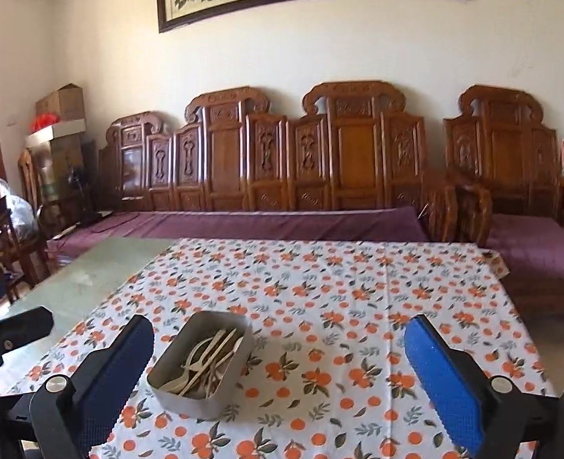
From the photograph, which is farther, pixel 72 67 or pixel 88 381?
pixel 72 67

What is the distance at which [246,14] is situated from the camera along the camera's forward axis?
1.430 m

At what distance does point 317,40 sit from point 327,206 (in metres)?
0.880

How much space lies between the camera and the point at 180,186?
5.846 ft

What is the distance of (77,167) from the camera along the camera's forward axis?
72.04 inches

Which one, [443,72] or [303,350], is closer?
[303,350]

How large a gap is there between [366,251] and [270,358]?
461 millimetres

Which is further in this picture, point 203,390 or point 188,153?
point 188,153

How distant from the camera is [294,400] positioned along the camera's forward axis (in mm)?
422

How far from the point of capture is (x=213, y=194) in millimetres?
1725

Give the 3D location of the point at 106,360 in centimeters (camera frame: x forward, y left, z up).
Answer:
(8.1, 5.6, -4.2)

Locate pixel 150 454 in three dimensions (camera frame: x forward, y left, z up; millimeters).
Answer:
(328, 187, -319)

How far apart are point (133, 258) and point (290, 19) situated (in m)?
1.400

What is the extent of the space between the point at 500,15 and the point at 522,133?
65.9 centimetres

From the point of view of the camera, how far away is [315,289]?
709 mm

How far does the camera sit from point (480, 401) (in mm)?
63

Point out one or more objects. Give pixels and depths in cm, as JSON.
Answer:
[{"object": "carved wooden bench", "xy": [280, 155], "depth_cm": 158.5}, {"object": "worktop", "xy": [89, 281], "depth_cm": 82.2}, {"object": "utensils", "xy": [207, 363], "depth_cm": 48.0}]

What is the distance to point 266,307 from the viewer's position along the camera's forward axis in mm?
661
